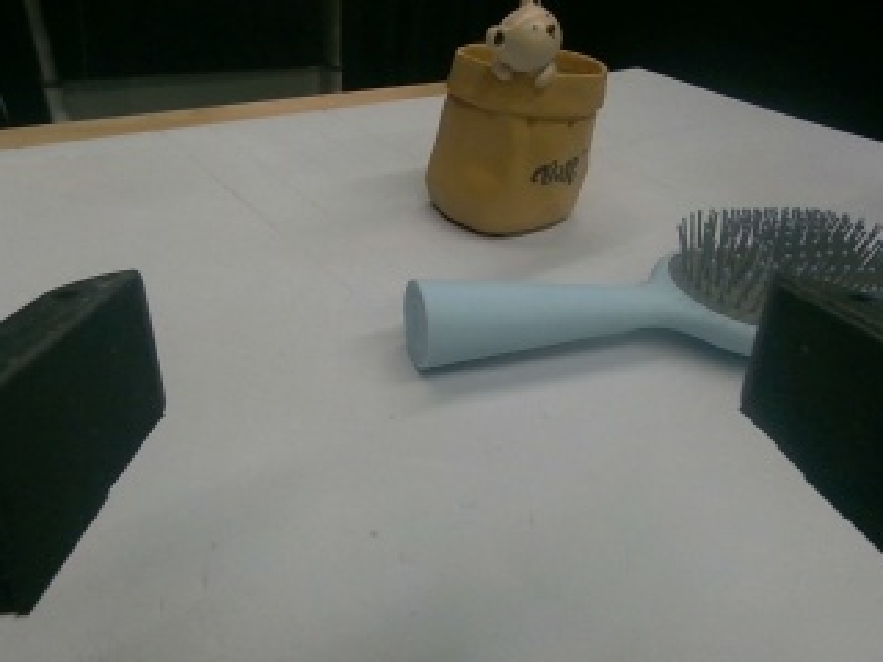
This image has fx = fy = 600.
Side to side, the width of the pot is about 7.4 centimeters.
From the camera's viewpoint, the farther of the pot and the hairbrush is the pot.
